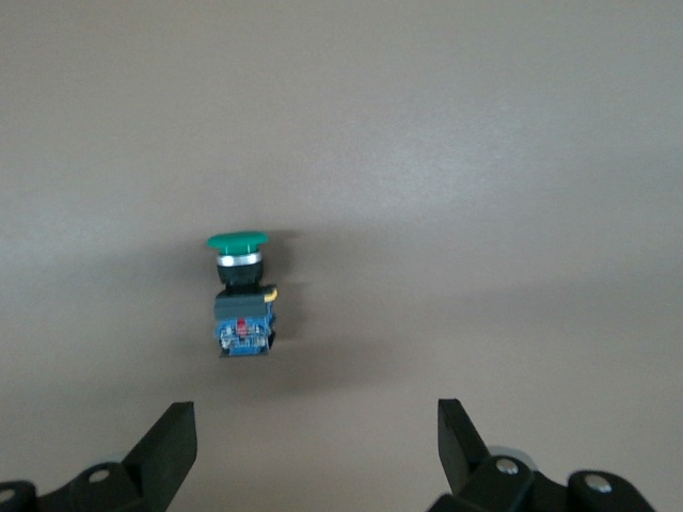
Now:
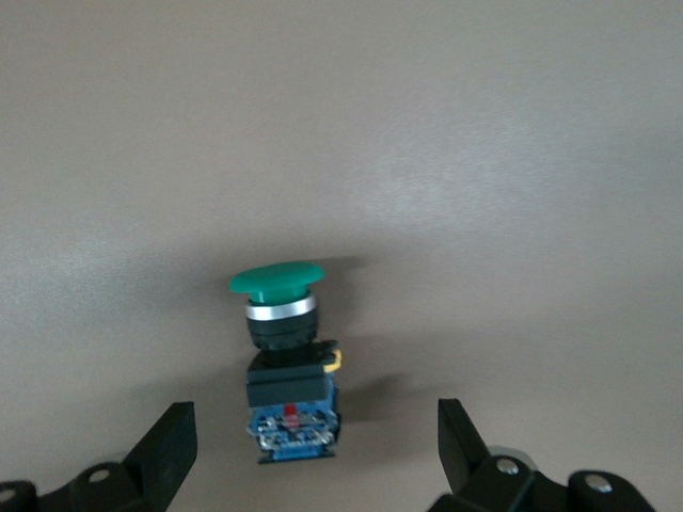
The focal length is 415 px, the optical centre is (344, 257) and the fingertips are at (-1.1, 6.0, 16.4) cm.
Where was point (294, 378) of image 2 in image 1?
[245, 303]
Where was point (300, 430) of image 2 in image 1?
[247, 337]
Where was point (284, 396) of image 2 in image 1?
[238, 314]
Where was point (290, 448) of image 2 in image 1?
[240, 348]
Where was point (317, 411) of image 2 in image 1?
[258, 325]
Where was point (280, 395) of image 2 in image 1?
[235, 313]
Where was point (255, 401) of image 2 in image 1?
[219, 317]
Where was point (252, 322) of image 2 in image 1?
[220, 267]
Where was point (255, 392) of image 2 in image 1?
[219, 311]
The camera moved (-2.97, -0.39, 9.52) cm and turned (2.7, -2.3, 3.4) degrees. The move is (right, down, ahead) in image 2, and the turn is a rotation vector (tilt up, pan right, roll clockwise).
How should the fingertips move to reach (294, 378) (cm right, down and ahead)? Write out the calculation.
Same point in image 1: (245, 303)
Lens distortion: small
Corrected for the turn = (245, 303) rotated by (-2.7, 2.3, -3.4) degrees = (265, 328)
Disparity in y = 328 − 378 = -50 px
Pixels from centre = 328 − 257 = 71 px
Depth = (focal length × move down − pixels from centre × move ahead) / disparity = (415 × (-0.39) − 71 × 9.52) / (-50) = (-161.85 − 675.92) / (-50) = -837.77 / (-50) = 16.8 cm
Right of the camera = (x − centre x) × depth / focal length = (294 − 344) × 16.8 / 415 = -2.0 cm
Down from the camera = (y − centre y) × depth / focal length = (378 − 257) × 16.8 / 415 = 4.9 cm
Offset = (right, down, depth) − fingertips = (-2.0, 4.9, 16.8) − (-1.1, 6.0, 16.4) = (-0.9, -1.1, 0.4) cm
Would the fingertips close on that exact spot? maybe
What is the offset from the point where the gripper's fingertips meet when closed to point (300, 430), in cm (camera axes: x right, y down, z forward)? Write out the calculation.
Same point in image 1: (247, 337)
Lens distortion: small
Corrected for the turn = (247, 337) rotated by (-2.7, 2.3, -3.4) degrees = (269, 362)
Disparity in y = 362 − 430 = -68 px
Pixels from centre = 362 − 257 = 105 px
Depth = (focal length × move down − pixels from centre × move ahead) / disparity = (415 × (-0.39) − 105 × 9.52) / (-68) = (-161.85 − 999.6) / (-68) = -1161.45 / (-68) = 17.1 cm
Right of the camera = (x − centre x) × depth / focal length = (300 − 344) × 17.1 / 415 = -1.8 cm
Down from the camera = (y − centre y) × depth / focal length = (430 − 257) × 17.1 / 415 = 7.1 cm
Offset = (right, down, depth) − fingertips = (-1.8, 7.1, 17.1) − (-1.1, 6.0, 16.4) = (-0.7, 1.1, 0.7) cm
Would the fingertips close on that exact spot? maybe
